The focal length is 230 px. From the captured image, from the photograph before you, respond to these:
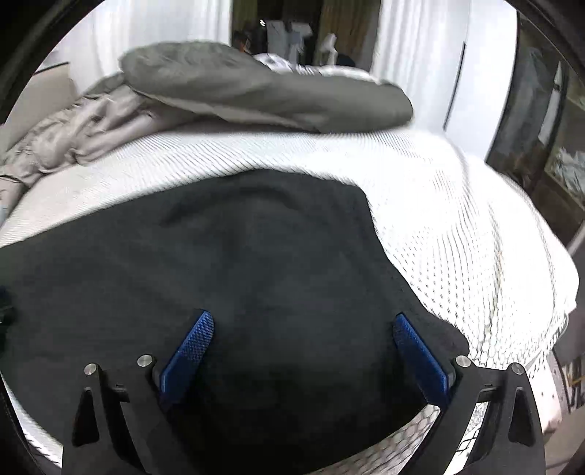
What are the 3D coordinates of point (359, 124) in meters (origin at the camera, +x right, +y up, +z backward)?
(0.154, 0.322, -0.496)

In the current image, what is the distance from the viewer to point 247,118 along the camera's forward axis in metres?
0.435

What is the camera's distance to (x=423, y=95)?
139.1 cm

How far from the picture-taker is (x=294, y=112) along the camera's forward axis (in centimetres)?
42.7

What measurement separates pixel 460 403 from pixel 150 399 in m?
0.094

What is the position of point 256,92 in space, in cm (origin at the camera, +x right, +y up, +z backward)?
(-9.3, 34.3, -39.3)

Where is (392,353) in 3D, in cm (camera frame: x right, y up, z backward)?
(5.1, -5.7, -10.7)

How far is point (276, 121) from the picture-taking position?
1.442 ft

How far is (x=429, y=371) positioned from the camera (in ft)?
0.226

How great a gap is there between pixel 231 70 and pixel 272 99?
13.5 centimetres

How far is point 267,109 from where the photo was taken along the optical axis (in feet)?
1.368

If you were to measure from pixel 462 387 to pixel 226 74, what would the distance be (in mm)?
600

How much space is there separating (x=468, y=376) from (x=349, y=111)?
1.854ft

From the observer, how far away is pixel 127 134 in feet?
1.542

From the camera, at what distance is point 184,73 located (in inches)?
14.04

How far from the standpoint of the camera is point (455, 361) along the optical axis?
0.065 meters

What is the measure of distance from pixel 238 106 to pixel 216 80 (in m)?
0.094
